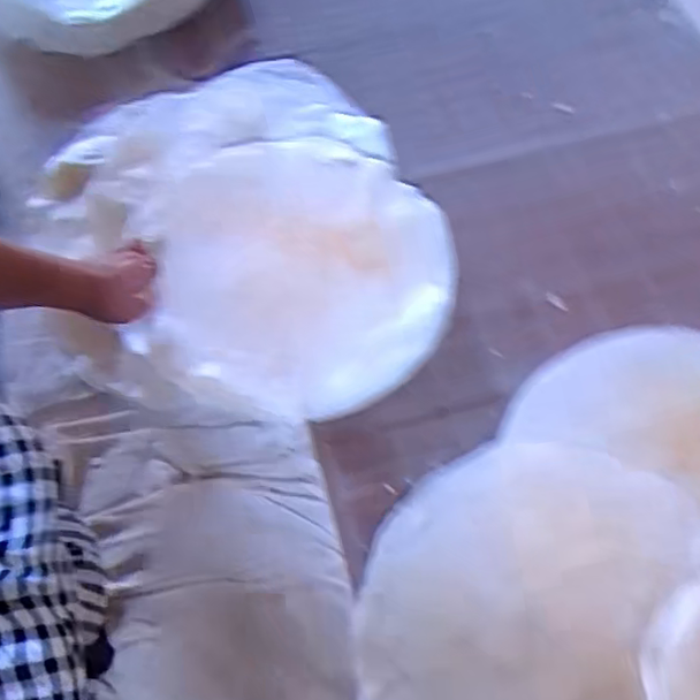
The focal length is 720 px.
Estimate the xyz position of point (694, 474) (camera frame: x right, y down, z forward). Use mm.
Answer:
(347, 126, 723)

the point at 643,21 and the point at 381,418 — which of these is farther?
the point at 643,21

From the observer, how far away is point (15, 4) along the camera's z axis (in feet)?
3.812

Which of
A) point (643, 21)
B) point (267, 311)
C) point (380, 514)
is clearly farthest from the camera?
point (643, 21)

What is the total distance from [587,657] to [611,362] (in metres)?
0.315

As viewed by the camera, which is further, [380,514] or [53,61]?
[53,61]

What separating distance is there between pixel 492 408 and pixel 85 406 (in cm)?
44.8

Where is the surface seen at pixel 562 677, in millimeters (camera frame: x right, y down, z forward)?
(185, 285, 626)

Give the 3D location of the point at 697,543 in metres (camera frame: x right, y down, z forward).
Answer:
(0.333, 0.186, 0.689)

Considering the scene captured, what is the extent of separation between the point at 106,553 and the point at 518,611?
15.55 inches

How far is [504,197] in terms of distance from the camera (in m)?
0.973

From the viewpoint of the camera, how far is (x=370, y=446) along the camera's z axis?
749mm

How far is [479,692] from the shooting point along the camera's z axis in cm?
62.3

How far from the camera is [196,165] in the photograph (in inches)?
37.39

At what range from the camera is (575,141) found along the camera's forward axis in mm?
997

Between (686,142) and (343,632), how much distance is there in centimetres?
80.4

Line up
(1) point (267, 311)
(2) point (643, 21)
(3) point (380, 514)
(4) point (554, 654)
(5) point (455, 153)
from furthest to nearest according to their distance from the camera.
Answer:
(2) point (643, 21)
(5) point (455, 153)
(1) point (267, 311)
(3) point (380, 514)
(4) point (554, 654)

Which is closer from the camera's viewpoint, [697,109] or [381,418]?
[381,418]

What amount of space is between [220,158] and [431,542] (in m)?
0.579

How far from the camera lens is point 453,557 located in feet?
2.232

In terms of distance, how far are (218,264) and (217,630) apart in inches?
15.71

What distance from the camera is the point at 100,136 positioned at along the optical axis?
1.050 metres

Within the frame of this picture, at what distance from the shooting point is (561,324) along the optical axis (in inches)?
32.18
